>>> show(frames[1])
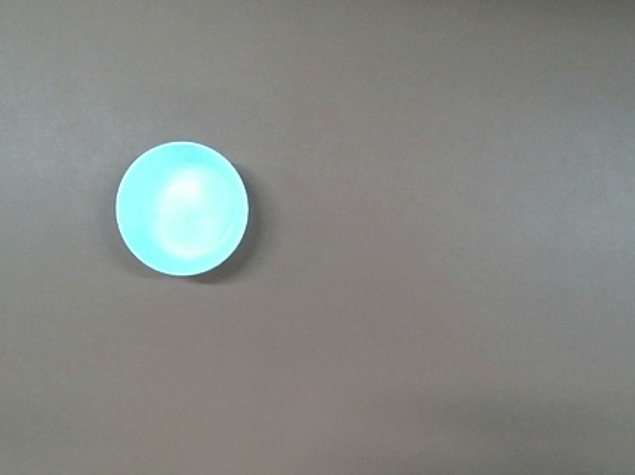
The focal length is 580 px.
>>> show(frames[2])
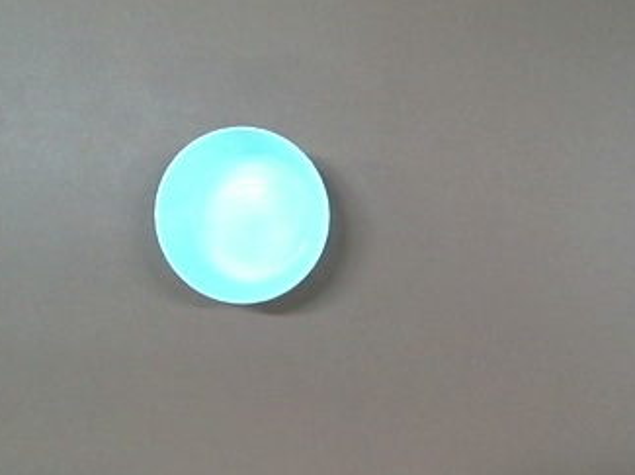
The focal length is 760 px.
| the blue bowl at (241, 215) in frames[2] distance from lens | 55.9 centimeters. |
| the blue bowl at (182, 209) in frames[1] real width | 12.1 centimeters. |
